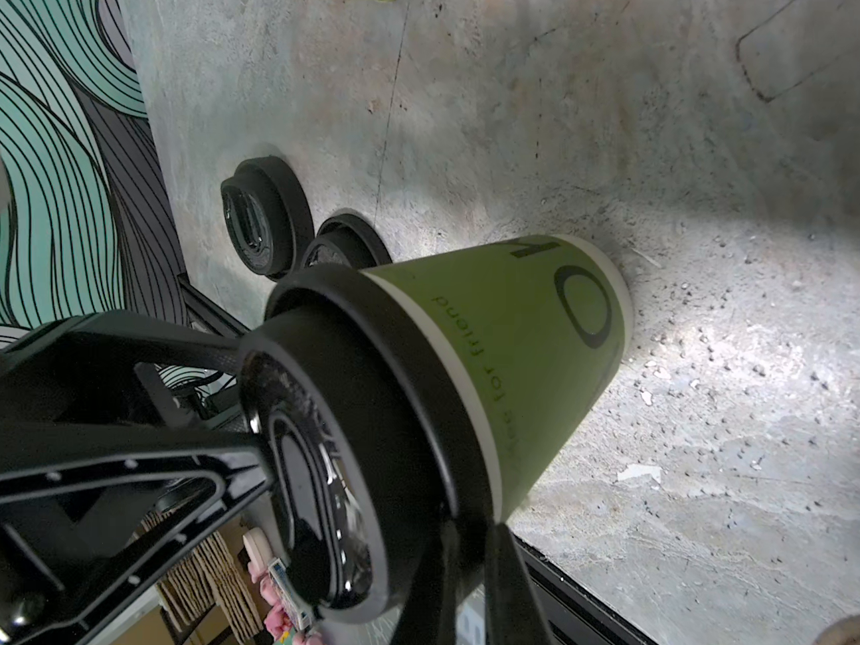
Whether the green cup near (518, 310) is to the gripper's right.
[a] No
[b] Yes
b
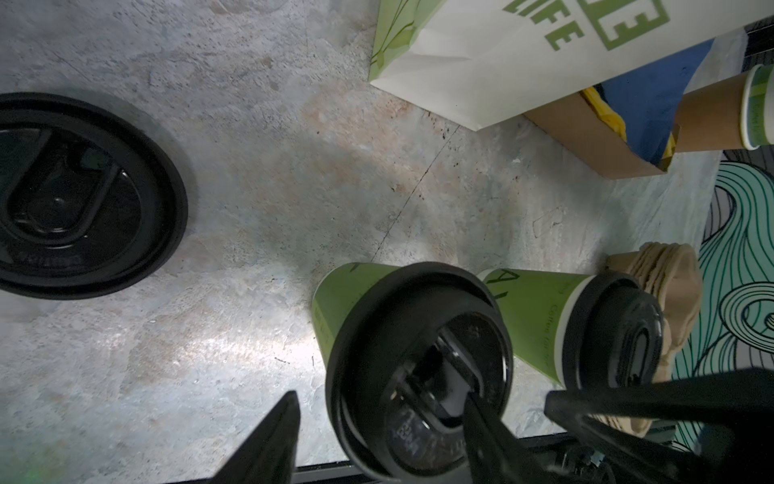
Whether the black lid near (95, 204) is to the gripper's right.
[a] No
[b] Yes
a
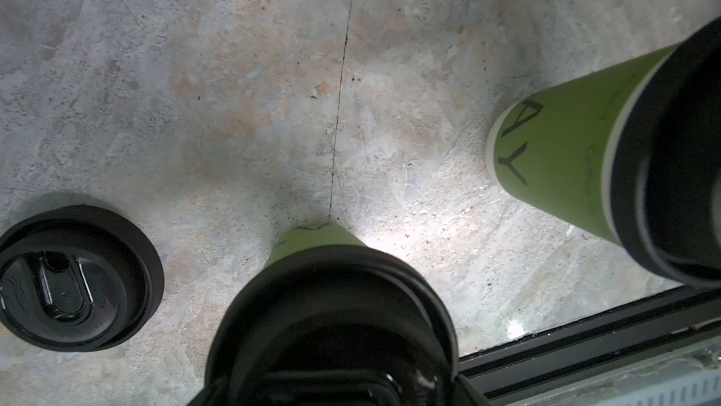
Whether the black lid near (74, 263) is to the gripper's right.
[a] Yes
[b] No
b
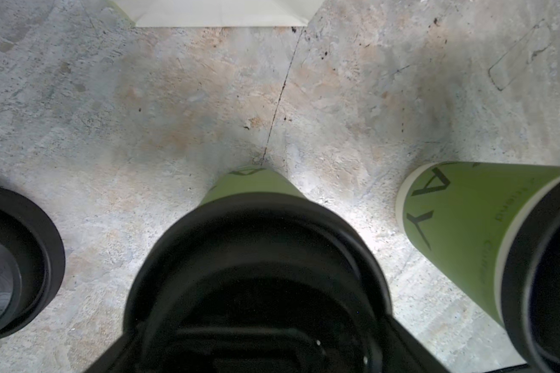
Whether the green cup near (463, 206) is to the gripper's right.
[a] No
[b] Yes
b
